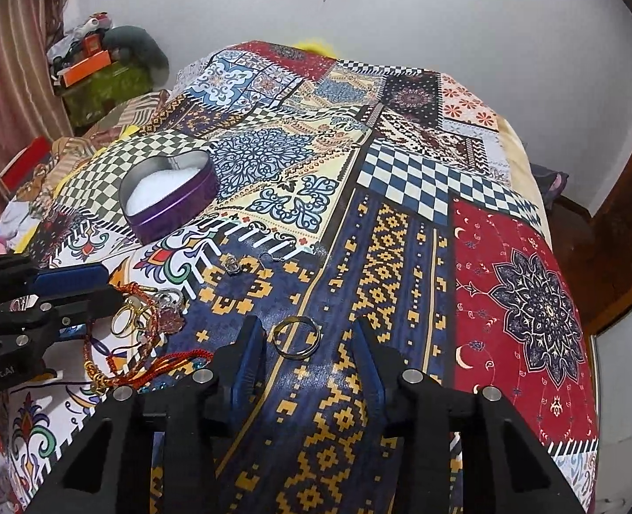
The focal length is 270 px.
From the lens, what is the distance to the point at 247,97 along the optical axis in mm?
444

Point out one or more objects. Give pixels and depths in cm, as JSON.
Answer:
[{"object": "patchwork bedspread", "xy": [401, 239], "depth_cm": 18.8}]

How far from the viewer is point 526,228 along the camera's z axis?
20.9cm

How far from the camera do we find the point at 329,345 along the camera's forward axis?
121 mm

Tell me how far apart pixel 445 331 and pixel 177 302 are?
0.152m

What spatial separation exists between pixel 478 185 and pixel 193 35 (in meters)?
1.615

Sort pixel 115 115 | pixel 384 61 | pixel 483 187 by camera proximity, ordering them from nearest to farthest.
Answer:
pixel 483 187, pixel 115 115, pixel 384 61

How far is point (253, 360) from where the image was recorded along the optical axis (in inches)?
3.71

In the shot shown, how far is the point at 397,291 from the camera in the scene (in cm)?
15.4

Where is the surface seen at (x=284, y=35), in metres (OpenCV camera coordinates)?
(-0.138, -1.095, 1.011)

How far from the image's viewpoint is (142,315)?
0.416ft

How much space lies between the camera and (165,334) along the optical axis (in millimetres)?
121

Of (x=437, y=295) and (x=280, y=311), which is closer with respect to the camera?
(x=280, y=311)

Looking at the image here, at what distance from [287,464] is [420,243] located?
16.3 centimetres

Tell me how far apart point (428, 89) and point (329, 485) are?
0.706m

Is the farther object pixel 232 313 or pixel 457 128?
pixel 457 128

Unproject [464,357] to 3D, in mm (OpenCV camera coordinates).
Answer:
(83, 55, 128)

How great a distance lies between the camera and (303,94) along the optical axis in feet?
1.615
